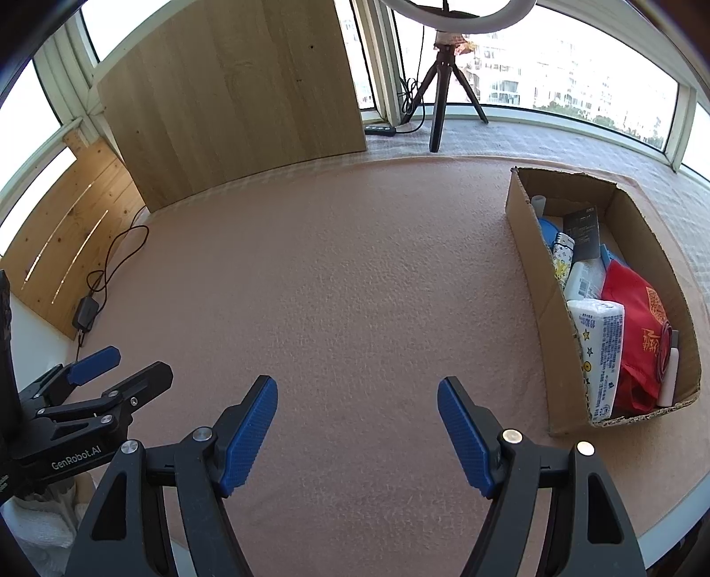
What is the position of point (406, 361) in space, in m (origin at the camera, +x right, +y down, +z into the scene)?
(0.041, 0.043, 0.217)

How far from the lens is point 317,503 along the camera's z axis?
170 millimetres

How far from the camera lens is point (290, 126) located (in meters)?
0.38

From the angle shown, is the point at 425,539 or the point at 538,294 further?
the point at 538,294

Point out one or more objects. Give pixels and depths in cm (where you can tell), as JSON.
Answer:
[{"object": "black card", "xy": [583, 233], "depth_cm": 20.7}, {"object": "cardboard box", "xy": [532, 284], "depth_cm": 21.2}, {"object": "pink-felt desk", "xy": [355, 266], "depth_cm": 27.8}, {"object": "white tissue pack", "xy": [599, 355]}, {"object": "red bag", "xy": [639, 319]}]

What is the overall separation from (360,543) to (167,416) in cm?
23.2

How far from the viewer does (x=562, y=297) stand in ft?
0.49

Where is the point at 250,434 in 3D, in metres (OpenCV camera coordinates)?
(-0.035, 0.041, 0.078)

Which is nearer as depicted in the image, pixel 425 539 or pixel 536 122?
pixel 425 539

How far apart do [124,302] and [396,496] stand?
0.50 m

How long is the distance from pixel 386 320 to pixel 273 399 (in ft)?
0.50

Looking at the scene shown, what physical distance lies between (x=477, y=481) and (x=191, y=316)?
0.34 meters

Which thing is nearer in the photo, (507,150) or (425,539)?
(425,539)

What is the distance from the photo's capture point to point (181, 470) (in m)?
0.05

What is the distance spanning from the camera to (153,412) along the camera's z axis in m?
0.24

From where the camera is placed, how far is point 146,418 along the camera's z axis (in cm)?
23.4

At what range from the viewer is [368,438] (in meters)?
0.19

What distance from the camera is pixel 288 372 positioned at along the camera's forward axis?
0.764 feet
